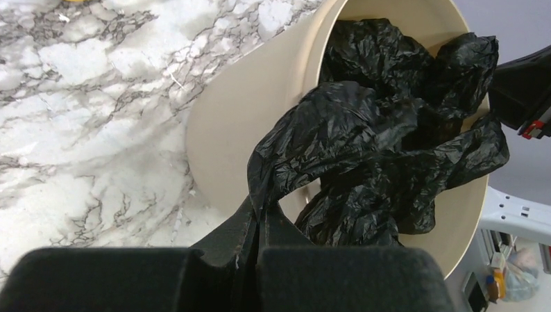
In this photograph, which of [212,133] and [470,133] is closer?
[470,133]

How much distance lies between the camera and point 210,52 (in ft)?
1.26

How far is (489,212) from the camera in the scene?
1.485 feet

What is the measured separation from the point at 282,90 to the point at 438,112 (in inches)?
5.32

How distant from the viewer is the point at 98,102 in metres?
0.31

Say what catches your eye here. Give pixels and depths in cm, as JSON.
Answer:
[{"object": "round cream plastic bin", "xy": [243, 120], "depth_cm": 22.2}]

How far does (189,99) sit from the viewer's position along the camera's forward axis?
36.8 cm

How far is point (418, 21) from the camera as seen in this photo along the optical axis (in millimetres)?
257

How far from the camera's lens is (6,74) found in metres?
0.27

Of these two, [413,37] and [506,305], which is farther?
[506,305]

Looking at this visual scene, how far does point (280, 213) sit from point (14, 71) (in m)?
0.31

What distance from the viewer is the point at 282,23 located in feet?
1.48

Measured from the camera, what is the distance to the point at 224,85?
0.939 feet

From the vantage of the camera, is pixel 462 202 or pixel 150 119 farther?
pixel 150 119

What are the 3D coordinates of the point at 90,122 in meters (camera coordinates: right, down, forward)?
(-0.191, -0.034, 0.309)

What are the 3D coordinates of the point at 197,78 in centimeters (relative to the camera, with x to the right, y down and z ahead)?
(-9.7, -9.7, 37.5)

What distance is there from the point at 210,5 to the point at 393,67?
25.5cm

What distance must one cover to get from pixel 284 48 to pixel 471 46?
0.17 meters
